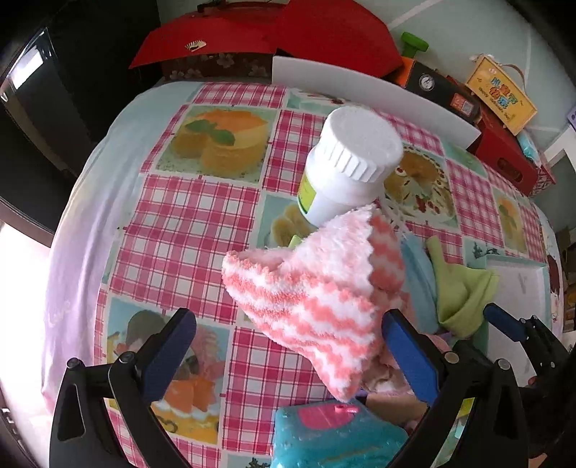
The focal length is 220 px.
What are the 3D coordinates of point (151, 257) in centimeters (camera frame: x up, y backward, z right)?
(-0.9, -16.6, -11.8)

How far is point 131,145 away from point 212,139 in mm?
109

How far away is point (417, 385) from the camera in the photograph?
0.210 ft

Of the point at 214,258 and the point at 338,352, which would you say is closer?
the point at 338,352

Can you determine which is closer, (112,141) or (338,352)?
(338,352)

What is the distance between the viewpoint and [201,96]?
0.765 ft

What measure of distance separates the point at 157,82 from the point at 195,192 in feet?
1.56

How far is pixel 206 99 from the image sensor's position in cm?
23.1

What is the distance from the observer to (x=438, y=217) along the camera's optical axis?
213 millimetres

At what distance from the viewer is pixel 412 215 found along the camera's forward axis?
0.688 feet

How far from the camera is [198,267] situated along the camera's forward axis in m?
0.17

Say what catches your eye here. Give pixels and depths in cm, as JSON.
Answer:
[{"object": "checked pink desk", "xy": [187, 216], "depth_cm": 18.3}, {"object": "white plastic bottle", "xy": [346, 166], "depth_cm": 11.1}, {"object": "fluffy pink-and-white zigzag sock", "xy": [317, 299], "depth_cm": 11.3}]

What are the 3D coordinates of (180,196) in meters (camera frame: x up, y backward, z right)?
(0.048, -0.187, -0.100)

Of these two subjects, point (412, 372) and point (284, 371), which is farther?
point (284, 371)

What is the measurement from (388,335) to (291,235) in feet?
0.39

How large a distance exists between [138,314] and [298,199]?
17.0 cm

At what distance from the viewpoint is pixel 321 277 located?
0.12 metres

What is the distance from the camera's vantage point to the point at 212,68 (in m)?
0.35
